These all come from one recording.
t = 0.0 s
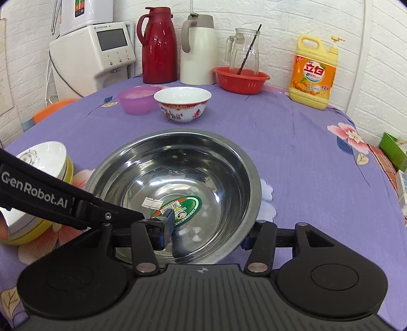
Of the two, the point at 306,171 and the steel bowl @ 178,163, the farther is the point at 306,171.
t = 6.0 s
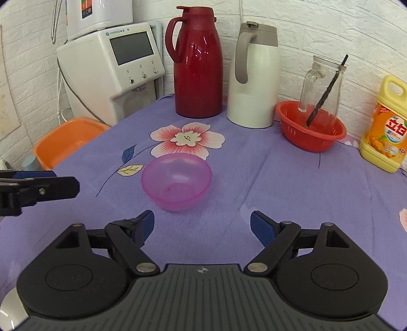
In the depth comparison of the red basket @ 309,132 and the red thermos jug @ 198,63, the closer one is the red basket.
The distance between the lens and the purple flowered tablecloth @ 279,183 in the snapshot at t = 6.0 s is 31.1 centimetres.
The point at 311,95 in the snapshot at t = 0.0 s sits 50.8 centimetres from the camera.
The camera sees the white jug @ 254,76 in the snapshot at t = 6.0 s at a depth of 36.9 centimetres.
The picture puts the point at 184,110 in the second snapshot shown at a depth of 49.8 centimetres.
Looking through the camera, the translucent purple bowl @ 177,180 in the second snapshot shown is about 31.1 centimetres away.
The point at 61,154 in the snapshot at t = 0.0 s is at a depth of 19.8 centimetres.
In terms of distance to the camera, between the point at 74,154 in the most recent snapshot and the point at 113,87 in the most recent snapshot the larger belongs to the point at 113,87 in the most recent snapshot.
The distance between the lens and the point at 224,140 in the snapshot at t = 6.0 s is 40.6 centimetres.
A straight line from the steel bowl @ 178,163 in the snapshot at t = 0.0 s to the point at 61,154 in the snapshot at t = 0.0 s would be 16.8 centimetres long.
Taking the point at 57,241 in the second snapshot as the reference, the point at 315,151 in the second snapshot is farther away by 31.4 centimetres.
